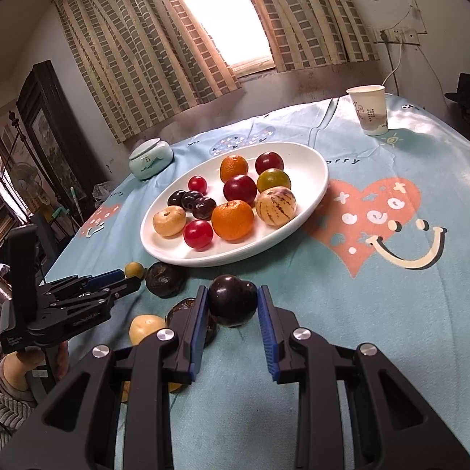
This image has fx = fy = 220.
- vertically in the picture, does the wrinkled dark fruit near (166, 280) go down or up to reach the pale yellow fruit near (276, 203)?
- up
- Is the white oval plate near (304, 165) found to the left or right of the wrinkled dark fruit near (166, 280) in this wrist-cam image?
- right
- in the frame, does the white oval plate near (304, 165) sit left or right of the orange fruit near (232, 219)?
- right
